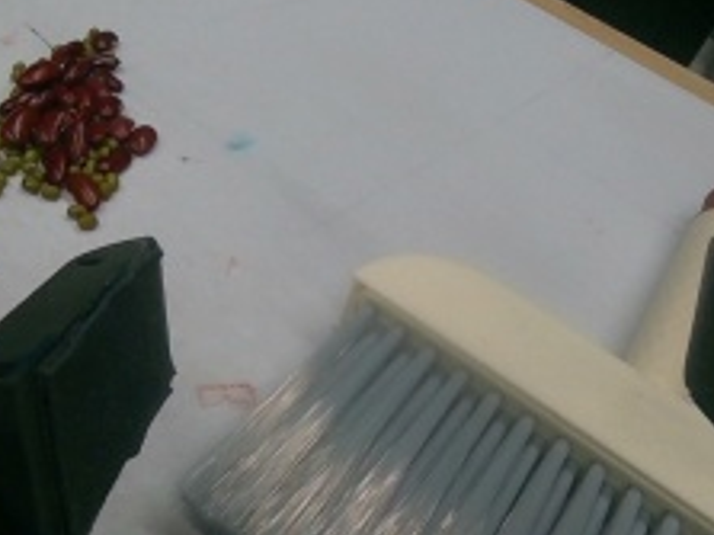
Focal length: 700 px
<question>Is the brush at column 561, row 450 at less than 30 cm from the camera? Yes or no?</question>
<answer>Yes</answer>
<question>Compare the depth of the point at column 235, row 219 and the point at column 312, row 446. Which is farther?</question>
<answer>Of the point at column 235, row 219 and the point at column 312, row 446, the one farther from the camera is the point at column 235, row 219.</answer>
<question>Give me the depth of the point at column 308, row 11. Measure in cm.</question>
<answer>In camera coordinates, the point at column 308, row 11 has a depth of 33.9 cm.</answer>
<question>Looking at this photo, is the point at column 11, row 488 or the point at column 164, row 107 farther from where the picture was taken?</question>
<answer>Of the point at column 11, row 488 and the point at column 164, row 107, the camera is farther from the point at column 164, row 107.</answer>
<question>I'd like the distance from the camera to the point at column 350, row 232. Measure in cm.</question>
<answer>In this image, the depth of the point at column 350, row 232 is roughly 22.8 cm.</answer>
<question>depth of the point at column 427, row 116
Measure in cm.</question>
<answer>The point at column 427, row 116 is at a depth of 29.5 cm.</answer>
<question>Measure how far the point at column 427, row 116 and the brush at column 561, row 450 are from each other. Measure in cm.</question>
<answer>The 3D distance between the point at column 427, row 116 and the brush at column 561, row 450 comes to 17.6 cm.</answer>
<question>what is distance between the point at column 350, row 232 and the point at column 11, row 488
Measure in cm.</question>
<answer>The point at column 350, row 232 and the point at column 11, row 488 are 16.9 cm apart.</answer>
